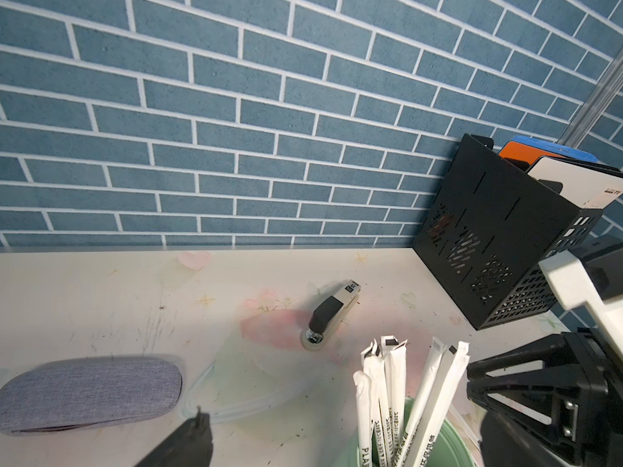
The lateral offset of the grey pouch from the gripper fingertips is 27.1 cm to the left.
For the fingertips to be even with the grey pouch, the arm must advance 15.0 cm.
